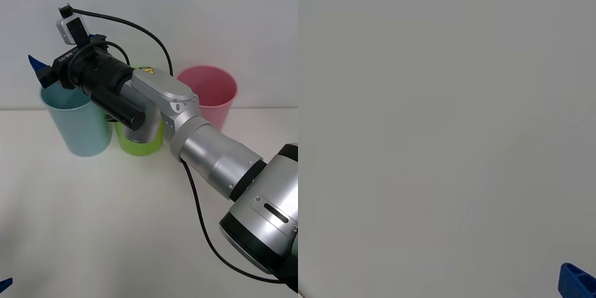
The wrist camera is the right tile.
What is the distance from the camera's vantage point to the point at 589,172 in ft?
0.768

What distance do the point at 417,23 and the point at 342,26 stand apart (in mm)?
119

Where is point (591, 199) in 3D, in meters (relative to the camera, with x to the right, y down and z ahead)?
(0.090, 0.032, 0.236)

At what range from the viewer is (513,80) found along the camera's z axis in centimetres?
26.0

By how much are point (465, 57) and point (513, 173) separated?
95 millimetres

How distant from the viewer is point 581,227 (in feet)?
0.798

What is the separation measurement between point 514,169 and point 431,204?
0.339ft

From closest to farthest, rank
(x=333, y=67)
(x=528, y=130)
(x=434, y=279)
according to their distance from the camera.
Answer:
(x=528, y=130), (x=434, y=279), (x=333, y=67)

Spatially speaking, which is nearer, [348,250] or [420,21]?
[420,21]

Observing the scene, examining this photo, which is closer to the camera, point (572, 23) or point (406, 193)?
point (572, 23)

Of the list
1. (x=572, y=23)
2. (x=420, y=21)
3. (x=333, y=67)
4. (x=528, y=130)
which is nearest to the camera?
(x=572, y=23)

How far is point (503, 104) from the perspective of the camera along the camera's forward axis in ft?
0.885

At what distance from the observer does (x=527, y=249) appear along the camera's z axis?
0.277 m

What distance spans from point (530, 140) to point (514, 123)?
0.017 metres

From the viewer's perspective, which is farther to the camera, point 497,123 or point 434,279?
point 434,279

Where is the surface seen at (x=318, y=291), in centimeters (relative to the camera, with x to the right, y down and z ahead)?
(-20.4, 22.7, 55.6)

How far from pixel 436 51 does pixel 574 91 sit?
0.122 metres

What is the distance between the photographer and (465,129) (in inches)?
11.77

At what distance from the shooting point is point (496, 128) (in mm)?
278

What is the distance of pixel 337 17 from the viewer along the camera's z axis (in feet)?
1.298

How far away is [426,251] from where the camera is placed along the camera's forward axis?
1.181 feet

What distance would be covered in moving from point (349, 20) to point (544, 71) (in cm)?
22.9

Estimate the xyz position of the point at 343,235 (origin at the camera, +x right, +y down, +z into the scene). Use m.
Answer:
(-0.136, 0.114, 0.469)
